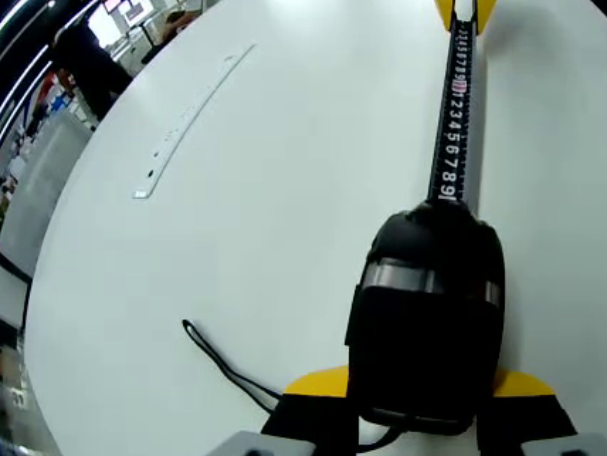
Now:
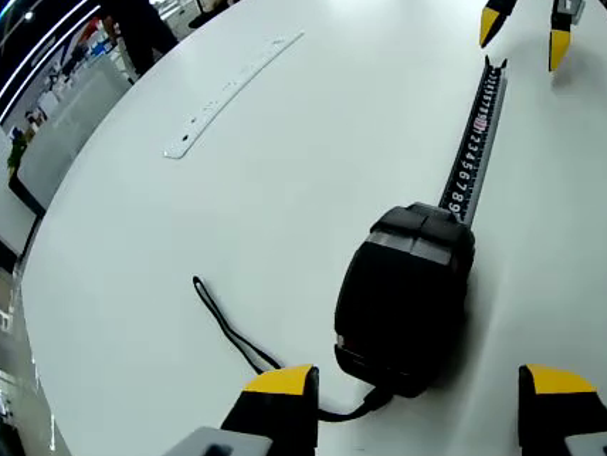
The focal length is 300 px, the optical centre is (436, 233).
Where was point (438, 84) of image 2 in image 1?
[403, 71]
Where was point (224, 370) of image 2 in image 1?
[234, 414]
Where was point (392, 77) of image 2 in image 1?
[353, 72]
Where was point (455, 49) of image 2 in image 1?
[412, 36]
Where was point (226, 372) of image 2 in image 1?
[236, 417]
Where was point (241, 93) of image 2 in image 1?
[201, 117]
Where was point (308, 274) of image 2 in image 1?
[301, 296]
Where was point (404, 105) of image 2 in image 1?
[372, 99]
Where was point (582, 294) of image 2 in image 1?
[594, 266]
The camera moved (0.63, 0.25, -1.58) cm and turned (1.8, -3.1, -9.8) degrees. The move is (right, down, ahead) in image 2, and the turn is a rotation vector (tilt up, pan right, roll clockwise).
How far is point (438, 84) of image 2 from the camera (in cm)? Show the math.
In image 1: (403, 71)
Lens distortion: too large to triangulate
Depth ≈ 28.1 cm
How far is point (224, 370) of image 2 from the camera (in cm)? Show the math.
In image 1: (234, 414)
Lens distortion: too large to triangulate
Depth ≈ 14.8 cm
